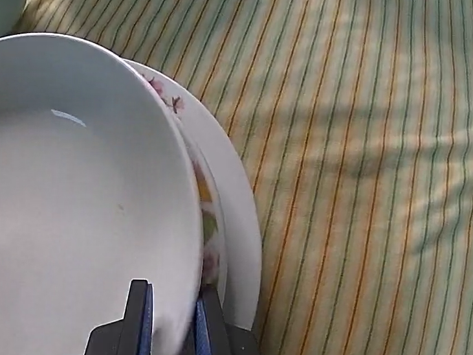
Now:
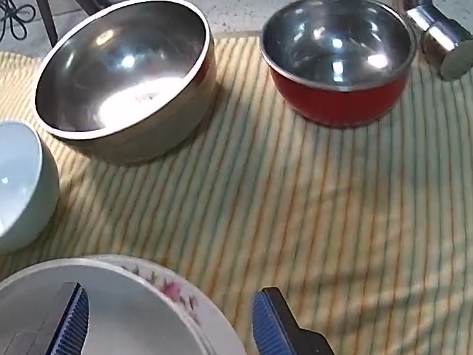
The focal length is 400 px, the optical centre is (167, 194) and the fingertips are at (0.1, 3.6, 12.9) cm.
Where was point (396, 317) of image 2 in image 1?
[421, 168]
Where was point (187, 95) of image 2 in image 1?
out of view
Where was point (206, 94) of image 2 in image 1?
out of view
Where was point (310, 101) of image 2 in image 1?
out of view
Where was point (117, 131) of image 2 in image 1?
out of view
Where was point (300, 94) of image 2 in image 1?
out of view
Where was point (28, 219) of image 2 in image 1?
out of view
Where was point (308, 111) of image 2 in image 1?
out of view
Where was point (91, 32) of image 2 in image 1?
out of view
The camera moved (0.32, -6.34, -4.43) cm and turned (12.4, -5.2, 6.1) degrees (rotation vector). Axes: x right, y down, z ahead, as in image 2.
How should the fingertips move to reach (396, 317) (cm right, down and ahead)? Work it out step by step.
In image 1: (421, 168)
Lens distortion: too large to triangulate
Estimated depth: about 19.7 cm
Right of the camera: about 13.3 cm
Down from the camera: about 7.2 cm
From the fingertips = (right, down, depth) - fingertips = (13.3, 7.2, 19.7) - (0.1, 3.6, 12.9) = (13.2, 3.6, 6.8) cm
Is that point where the fingertips would close? no
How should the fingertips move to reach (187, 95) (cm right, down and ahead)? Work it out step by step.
In image 1: out of view, so can't triangulate
Estimated depth: about 24.9 cm
Right of the camera = (x - centre x) * depth / focal length = (187 - 167) * 24.9 / 400 = 1.2 cm
Down from the camera = (y - centre y) * depth / focal length = (95 - 194) * 24.9 / 400 = -6.2 cm
From the fingertips = (right, down, depth) - fingertips = (1.2, -6.2, 24.9) - (0.1, 3.6, 12.9) = (1.1, -9.8, 12.0) cm
Is that point where the fingertips would close? no
